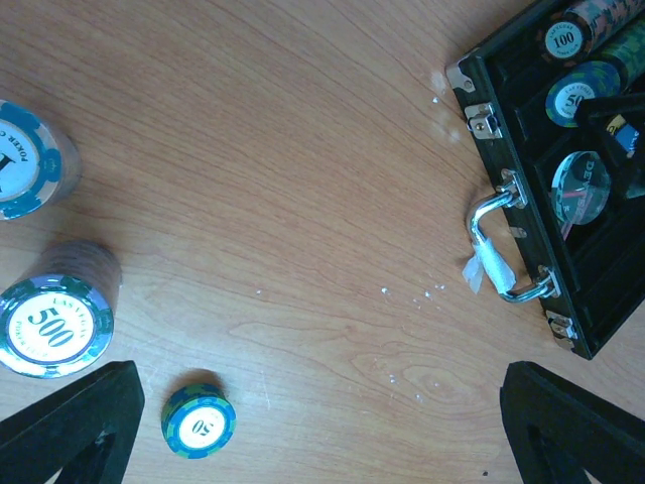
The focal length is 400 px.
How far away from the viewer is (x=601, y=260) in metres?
0.36

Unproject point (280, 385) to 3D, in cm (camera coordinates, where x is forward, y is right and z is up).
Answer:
(26.7, -2.6, -9.6)

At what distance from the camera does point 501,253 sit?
0.32 m

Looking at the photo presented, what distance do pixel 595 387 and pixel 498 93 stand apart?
368 mm

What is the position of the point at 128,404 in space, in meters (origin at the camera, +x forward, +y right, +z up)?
(0.089, -0.044, -0.037)

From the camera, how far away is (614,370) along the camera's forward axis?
44.4 centimetres

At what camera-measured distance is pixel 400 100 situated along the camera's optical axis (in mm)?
267

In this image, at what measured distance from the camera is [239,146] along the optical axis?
0.747ft

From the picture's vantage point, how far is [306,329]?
26.8 centimetres

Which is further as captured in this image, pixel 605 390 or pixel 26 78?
pixel 605 390

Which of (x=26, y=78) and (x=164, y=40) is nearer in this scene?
(x=26, y=78)

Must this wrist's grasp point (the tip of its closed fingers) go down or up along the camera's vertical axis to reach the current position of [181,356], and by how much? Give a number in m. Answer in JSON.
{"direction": "down", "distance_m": 0.033}

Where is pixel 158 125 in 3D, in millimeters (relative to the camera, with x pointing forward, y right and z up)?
(208, -85, 63)

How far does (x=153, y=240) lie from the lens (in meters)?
0.22

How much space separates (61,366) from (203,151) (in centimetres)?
12.6

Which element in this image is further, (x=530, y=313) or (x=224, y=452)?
(x=530, y=313)

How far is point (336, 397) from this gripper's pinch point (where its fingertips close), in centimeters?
20.9

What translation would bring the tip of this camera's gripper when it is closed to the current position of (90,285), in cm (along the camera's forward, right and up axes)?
(5.2, -8.7, 1.9)

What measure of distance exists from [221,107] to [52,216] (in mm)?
103

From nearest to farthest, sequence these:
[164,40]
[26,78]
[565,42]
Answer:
[26,78], [164,40], [565,42]

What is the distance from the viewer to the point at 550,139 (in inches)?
12.17

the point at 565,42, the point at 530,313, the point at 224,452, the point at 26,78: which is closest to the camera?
the point at 26,78

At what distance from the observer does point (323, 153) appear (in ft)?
0.82

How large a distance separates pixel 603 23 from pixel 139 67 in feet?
0.99

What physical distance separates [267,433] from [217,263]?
0.13 meters

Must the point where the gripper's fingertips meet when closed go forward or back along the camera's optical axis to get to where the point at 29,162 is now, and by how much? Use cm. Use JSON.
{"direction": "forward", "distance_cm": 3.7}

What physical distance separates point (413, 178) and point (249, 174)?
12.0 centimetres
